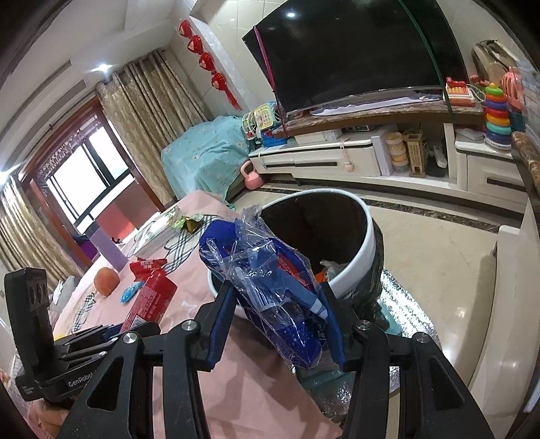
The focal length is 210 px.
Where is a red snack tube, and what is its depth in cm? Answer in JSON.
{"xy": [152, 301], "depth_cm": 16.9}
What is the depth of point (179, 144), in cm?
199.3
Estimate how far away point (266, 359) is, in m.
0.182
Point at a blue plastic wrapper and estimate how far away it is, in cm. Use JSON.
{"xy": [280, 291], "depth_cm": 9.4}
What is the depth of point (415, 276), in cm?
59.2
